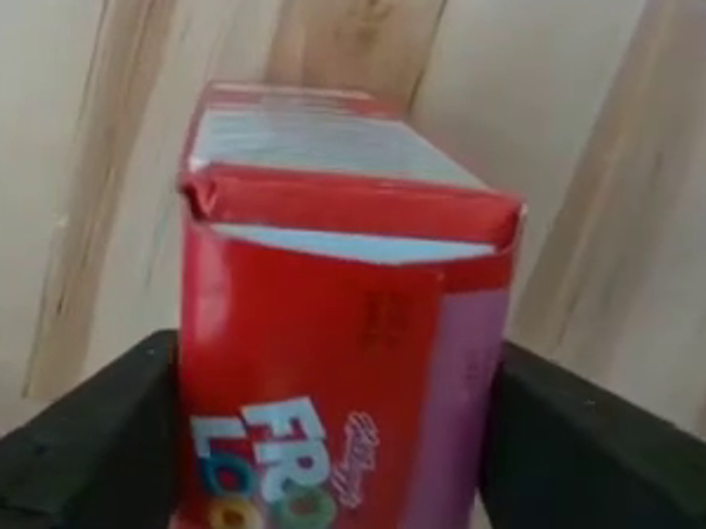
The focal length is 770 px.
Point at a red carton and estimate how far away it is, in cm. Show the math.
Pixel: (350, 234)
Edges: (181, 364), (493, 374)
Apparent span = √((493 − 181)² + (374 − 364)²) = 312 px
Real span ≈ 3.6 cm
Depth = focal length × real span ÷ apparent span = 770 × 3.6 ÷ 312 = 8.9 cm
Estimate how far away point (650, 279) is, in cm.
21.4
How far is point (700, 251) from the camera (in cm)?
21.0
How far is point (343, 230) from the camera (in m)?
0.082
